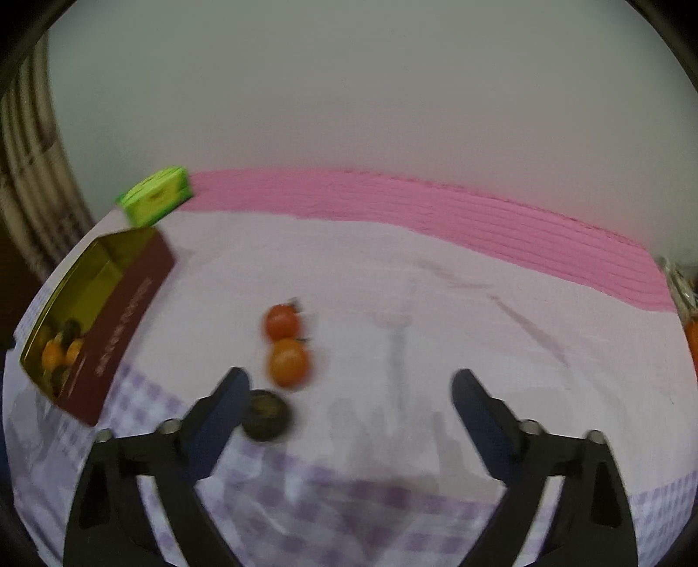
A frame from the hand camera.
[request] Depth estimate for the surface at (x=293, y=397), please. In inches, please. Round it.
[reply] Roughly 7 inches.
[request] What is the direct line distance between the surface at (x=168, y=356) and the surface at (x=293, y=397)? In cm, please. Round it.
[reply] Straight line: 12 centimetres.
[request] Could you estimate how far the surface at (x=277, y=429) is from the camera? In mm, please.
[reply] I'd estimate 144 millimetres.
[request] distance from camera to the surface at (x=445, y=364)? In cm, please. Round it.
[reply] 18 centimetres.
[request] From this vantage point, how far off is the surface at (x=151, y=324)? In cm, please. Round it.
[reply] It's 22 centimetres away.
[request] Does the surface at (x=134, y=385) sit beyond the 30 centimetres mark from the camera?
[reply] no
